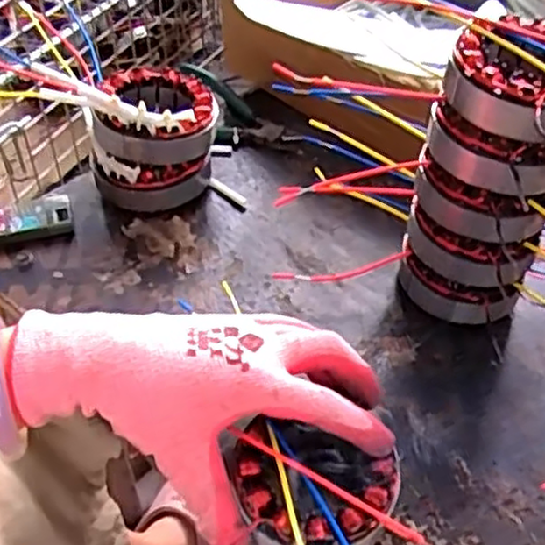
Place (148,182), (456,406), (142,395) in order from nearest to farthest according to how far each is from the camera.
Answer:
(142,395), (456,406), (148,182)

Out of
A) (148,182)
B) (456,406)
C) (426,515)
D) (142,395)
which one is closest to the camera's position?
(142,395)

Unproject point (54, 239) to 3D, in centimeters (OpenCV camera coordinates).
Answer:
(-15.5, -2.5, 53.0)

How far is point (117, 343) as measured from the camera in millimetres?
347

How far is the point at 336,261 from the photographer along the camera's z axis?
1.713 ft

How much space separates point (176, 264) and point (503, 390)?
0.788 feet

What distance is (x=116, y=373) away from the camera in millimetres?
341

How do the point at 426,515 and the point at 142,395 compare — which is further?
the point at 426,515

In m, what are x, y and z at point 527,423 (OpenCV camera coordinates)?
(0.159, 0.094, 0.428)

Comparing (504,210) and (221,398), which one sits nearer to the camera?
(221,398)

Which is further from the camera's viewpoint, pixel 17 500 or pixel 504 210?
pixel 17 500

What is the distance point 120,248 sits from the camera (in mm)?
524

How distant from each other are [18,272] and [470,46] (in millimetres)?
337

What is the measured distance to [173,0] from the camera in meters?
1.32

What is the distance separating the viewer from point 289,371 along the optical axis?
36.9cm

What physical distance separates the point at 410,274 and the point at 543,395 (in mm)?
116

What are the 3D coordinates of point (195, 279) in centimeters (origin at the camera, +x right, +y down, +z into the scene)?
(-5.2, 0.4, 50.6)

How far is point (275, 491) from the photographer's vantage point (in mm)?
365

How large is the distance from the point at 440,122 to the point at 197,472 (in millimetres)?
228

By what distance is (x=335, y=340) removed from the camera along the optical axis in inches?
15.16

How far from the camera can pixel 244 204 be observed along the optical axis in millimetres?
553

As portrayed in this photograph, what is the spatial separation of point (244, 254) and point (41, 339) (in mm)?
201

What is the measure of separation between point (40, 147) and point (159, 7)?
349mm
